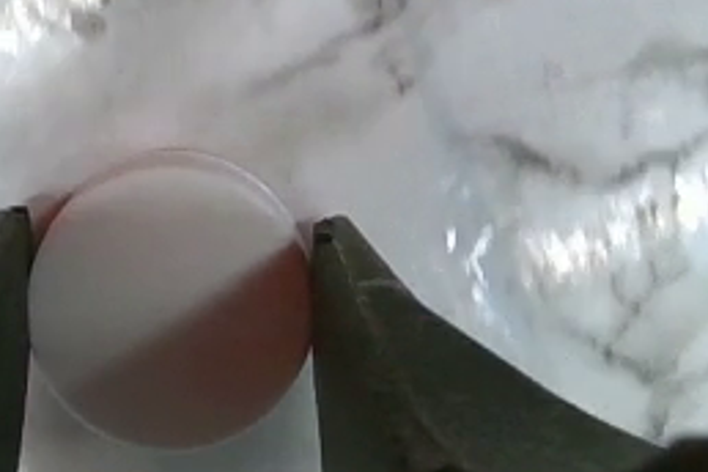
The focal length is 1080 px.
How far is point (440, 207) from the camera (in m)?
0.154
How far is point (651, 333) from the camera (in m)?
0.156
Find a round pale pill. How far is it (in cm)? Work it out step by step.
Location: (166, 311)
Edge pixels: (170, 152), (170, 448)
Apparent size = 448 - 152 = 296 px
Actual size ≈ 4.1 cm
Depth = focal length × actual size / apparent size = 1080 × 4.1 / 296 = 15.0 cm
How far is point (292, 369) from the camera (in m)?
0.146
